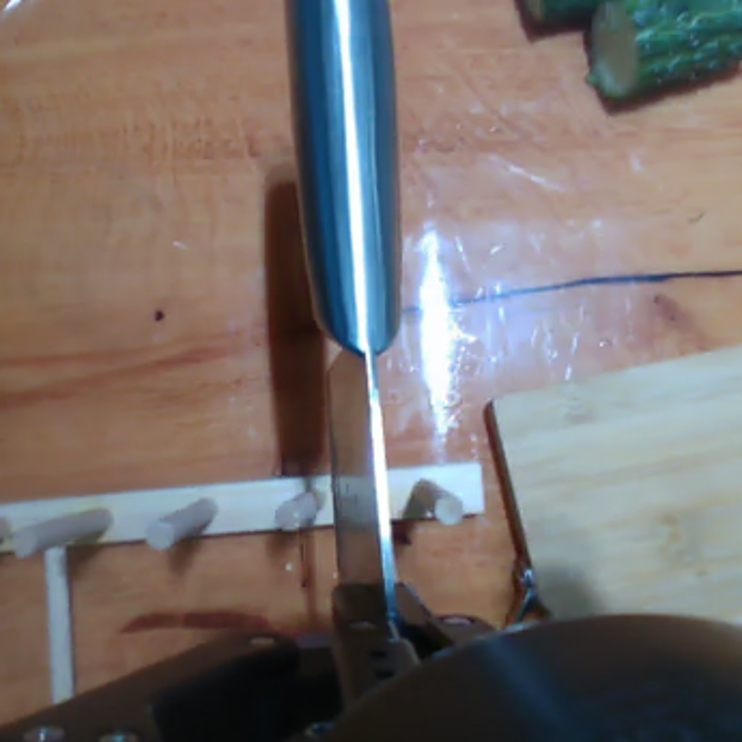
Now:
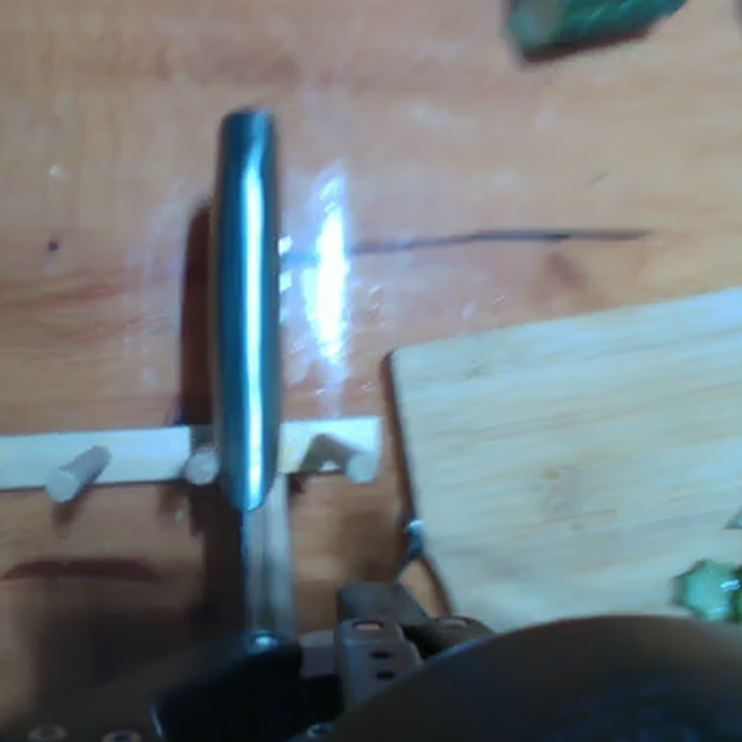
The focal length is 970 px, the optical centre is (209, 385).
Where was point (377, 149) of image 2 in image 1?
[467, 204]
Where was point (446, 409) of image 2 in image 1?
[550, 456]
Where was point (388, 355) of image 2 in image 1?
[490, 404]
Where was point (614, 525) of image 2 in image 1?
[738, 570]
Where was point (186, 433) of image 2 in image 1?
[288, 484]
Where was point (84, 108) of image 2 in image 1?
[185, 187]
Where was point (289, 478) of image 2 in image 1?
[392, 527]
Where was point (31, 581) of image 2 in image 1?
[149, 633]
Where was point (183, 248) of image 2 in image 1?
[282, 311]
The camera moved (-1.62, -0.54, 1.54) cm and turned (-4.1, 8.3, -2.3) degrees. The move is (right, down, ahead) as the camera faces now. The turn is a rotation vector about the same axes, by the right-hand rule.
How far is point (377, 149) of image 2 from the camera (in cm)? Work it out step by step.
In image 1: (467, 204)
Lens distortion: small
Corrected for the turn = (467, 204) rotated by (4.1, -8.3, 2.3) degrees = (332, 145)
Disparity in x = 332 − 377 = -45 px
Pixels from centre = 332 − 209 = 123 px
Depth = (focal length × move right − pixels from centre × move ahead) ÷ disparity = (970 × (-1.62) − 123 × 1.54) ÷ (-45) = (-1571.4 − 189.42) ÷ (-45) = -1760.82 ÷ (-45) = 39.1 cm
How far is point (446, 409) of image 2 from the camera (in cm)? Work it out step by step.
In image 1: (550, 456)
Lens distortion: small
Corrected for the turn = (550, 456) rotated by (4.1, -8.3, 2.3) degrees = (396, 395)
Disparity in x = 396 − 446 = -50 px
Pixels from centre = 396 − 209 = 187 px
Depth = (focal length × move right − pixels from centre × move ahead) ÷ disparity = (970 × (-1.62) − 187 × 1.54) ÷ (-50) = (-1571.4 − 287.98) ÷ (-50) = -1859.38 ÷ (-50) = 37.2 cm
